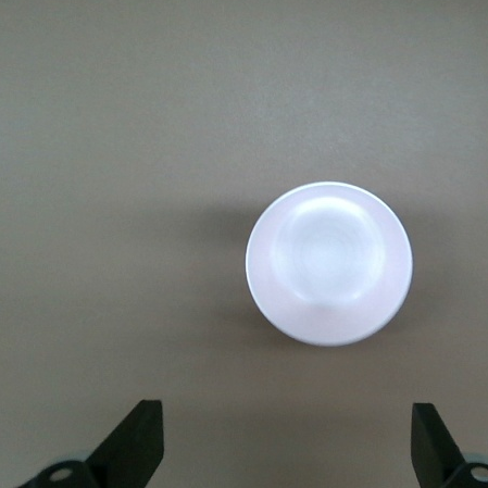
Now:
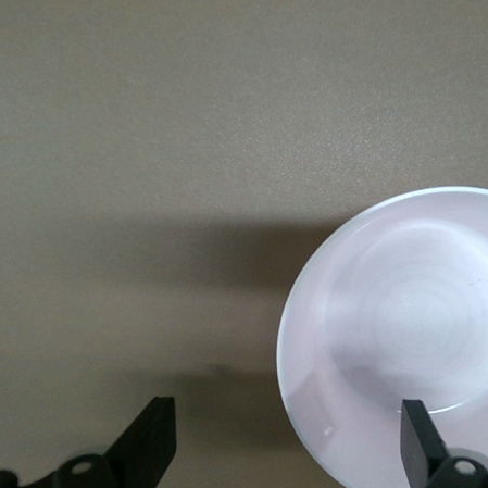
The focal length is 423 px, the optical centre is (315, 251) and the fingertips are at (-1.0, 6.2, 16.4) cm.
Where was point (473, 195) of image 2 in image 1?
[342, 186]
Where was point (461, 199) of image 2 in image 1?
[338, 188]
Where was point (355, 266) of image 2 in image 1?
[289, 224]
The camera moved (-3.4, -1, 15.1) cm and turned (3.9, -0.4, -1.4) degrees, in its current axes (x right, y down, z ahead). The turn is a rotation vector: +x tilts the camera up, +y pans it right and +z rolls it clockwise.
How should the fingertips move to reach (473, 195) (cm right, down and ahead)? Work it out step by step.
In image 1: (342, 186)
Lens distortion: small
Corrected for the turn = (342, 186) rotated by (-3.9, 0.4, 1.4) degrees = (346, 216)
Parallax in x = 346 - 473 = -127 px
Pixels from centre = 346 - 315 = 31 px
Depth = (focal length * move right - pixels from centre * move ahead) / parallax = (423 * (-3.4) - 31 * 15.1) / (-127) = (-1438.2 - 468.1) / (-127) = -1906.3 / (-127) = 15.0 cm
Right of the camera = (x - centre x) * depth / focal length = (473 - 315) * 15.0 / 423 = 5.6 cm
Down from the camera = (y - centre y) * depth / focal length = (195 - 251) * 15.0 / 423 = -2.0 cm
From the fingertips = (right, down, depth) - fingertips = (5.6, -2.0, 15.0) - (-1.0, 6.2, 16.4) = (6.6, -8.2, -1.4) cm
If I closed now, would that point be between the fingertips? no
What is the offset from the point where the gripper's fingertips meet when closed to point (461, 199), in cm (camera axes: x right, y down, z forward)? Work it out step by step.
In image 1: (338, 188)
Lens distortion: small
Corrected for the turn = (338, 188) rotated by (-3.9, 0.4, 1.4) degrees = (342, 218)
Parallax in x = 342 - 461 = -119 px
Pixels from centre = 342 - 315 = 27 px
Depth = (focal length * move right - pixels from centre * move ahead) / parallax = (423 * (-3.4) - 27 * 15.1) / (-119) = (-1438.2 - 407.7) / (-119) = -1845.9 / (-119) = 15.5 cm
Right of the camera = (x - centre x) * depth / focal length = (461 - 315) * 15.5 / 423 = 5.3 cm
Down from the camera = (y - centre y) * depth / focal length = (199 - 251) * 15.5 / 423 = -1.9 cm
From the fingertips = (right, down, depth) - fingertips = (5.3, -1.9, 15.5) - (-1.0, 6.2, 16.4) = (6.3, -8.1, -0.9) cm
If I closed now, would that point be between the fingertips? no
